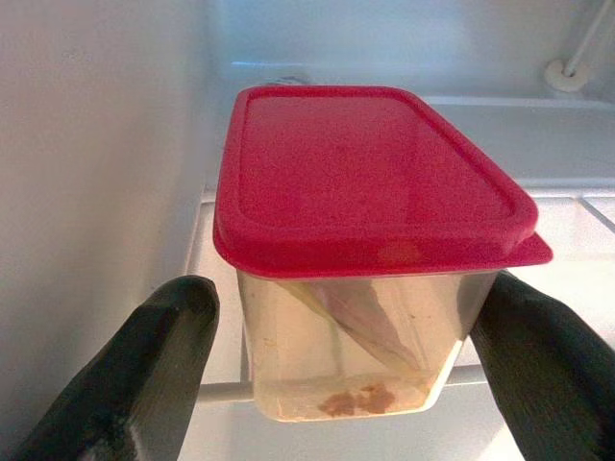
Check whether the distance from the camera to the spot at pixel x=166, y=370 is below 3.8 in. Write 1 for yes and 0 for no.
1
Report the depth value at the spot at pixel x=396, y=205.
8.0 cm
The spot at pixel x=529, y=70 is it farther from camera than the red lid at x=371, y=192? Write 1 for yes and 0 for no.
1
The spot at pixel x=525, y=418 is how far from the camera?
7.4 cm
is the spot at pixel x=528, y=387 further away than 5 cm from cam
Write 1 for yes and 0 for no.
1
